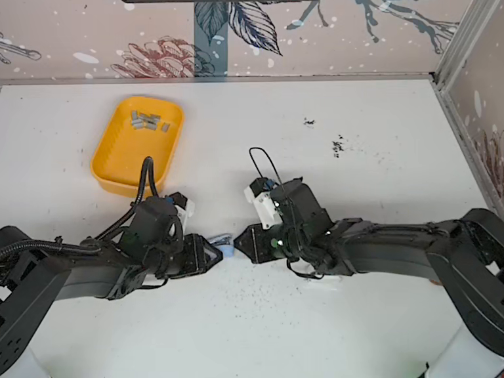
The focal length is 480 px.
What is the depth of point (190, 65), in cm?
125.4
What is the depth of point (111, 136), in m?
1.080
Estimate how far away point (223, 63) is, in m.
1.250
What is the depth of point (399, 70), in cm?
127.2
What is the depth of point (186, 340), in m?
0.824
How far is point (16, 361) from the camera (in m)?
0.492
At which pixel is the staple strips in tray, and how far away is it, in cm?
(138, 120), 114.7 cm
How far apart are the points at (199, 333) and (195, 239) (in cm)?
17.4
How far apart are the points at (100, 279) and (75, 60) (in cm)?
73.2
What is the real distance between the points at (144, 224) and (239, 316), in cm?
27.5
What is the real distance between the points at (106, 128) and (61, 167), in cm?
13.4
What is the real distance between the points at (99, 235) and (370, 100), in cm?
77.6
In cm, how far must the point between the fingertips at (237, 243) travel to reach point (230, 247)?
1.8
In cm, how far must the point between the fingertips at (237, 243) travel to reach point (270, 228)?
10.6
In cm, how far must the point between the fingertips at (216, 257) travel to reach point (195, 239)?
11.0
